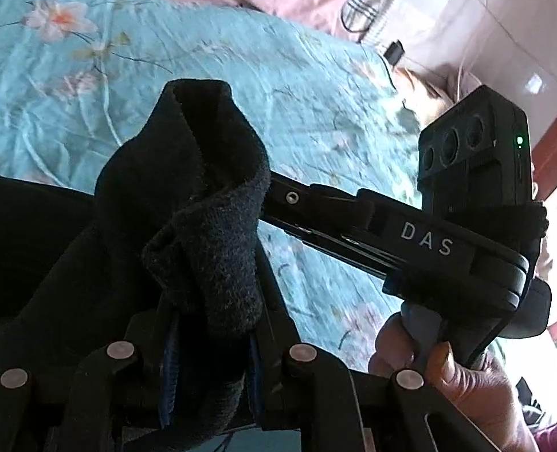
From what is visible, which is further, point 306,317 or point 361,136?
point 361,136

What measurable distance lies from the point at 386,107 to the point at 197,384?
581 millimetres

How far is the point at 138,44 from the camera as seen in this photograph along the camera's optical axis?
1.208 ft

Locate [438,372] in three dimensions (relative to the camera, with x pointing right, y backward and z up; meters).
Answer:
(0.067, -0.124, -0.060)

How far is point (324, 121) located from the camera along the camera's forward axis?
0.43 metres

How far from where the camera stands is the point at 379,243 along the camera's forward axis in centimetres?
10.9

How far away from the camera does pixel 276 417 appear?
0.07m

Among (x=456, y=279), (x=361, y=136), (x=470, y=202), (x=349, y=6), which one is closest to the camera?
(x=456, y=279)

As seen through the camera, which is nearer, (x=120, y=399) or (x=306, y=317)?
(x=120, y=399)

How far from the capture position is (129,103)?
0.996 feet

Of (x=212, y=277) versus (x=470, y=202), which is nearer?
(x=212, y=277)

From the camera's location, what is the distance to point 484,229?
0.437 ft

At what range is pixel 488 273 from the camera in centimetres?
10.6

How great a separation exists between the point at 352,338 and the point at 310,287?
0.05 meters

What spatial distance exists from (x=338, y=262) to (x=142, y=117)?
219mm

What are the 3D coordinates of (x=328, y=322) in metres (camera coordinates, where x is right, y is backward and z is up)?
(0.037, -0.245, -0.069)

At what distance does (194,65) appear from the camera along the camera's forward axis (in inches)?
14.99

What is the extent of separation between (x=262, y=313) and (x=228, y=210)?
1.23 inches

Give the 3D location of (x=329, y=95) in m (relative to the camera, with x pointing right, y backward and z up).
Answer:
(0.080, -0.488, 0.188)

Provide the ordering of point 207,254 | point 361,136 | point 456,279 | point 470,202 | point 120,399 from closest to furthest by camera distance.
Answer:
point 120,399, point 207,254, point 456,279, point 470,202, point 361,136

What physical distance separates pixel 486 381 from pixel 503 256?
70mm

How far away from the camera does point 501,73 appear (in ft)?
4.68

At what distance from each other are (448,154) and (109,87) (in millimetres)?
313
